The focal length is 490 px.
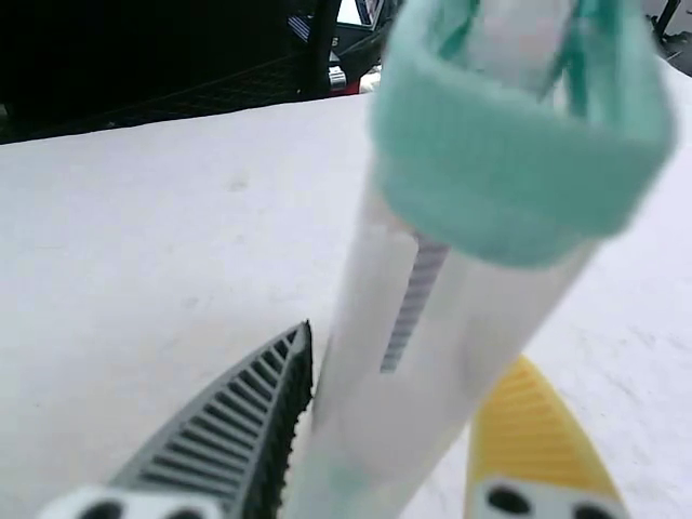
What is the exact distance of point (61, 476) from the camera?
0.709 feet

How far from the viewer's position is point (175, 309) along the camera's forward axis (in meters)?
0.284

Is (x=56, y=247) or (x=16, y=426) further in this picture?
(x=56, y=247)

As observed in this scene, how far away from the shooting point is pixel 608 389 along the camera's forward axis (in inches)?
10.38

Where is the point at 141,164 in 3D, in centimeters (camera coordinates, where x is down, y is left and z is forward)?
(-7.4, 16.1, 38.5)

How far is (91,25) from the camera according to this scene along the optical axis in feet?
1.621

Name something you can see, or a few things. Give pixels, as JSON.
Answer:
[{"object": "pouch", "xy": [433, 325]}]

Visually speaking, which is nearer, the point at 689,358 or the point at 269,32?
the point at 689,358

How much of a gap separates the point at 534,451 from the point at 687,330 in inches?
10.68

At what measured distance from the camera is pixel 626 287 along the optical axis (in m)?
0.320

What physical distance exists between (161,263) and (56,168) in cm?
14.5

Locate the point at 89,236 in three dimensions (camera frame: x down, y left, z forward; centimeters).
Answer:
(-1.5, 17.2, 32.8)

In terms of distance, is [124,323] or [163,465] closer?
[163,465]

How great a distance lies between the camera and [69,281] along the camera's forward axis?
0.299 m

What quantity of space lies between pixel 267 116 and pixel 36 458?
0.322m

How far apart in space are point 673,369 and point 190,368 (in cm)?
26.6

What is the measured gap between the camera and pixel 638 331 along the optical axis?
29.4cm

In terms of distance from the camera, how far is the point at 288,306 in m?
0.289
